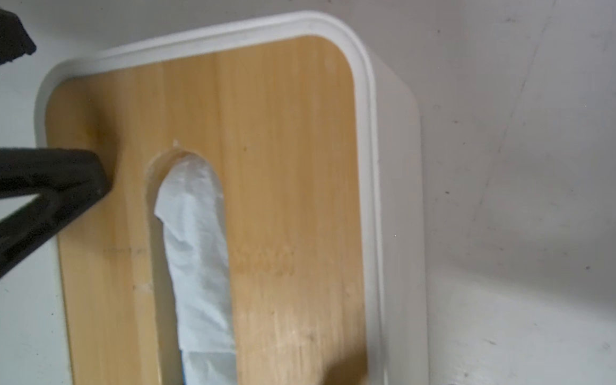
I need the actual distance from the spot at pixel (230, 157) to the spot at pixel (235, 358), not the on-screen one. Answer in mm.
57 millimeters

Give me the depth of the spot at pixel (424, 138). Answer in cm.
13.7 centimeters

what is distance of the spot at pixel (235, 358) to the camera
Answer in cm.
11.4 centimeters

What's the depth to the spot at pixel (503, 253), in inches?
4.9 inches

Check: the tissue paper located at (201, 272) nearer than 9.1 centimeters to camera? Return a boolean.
false

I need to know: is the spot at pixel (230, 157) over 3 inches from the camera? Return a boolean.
true

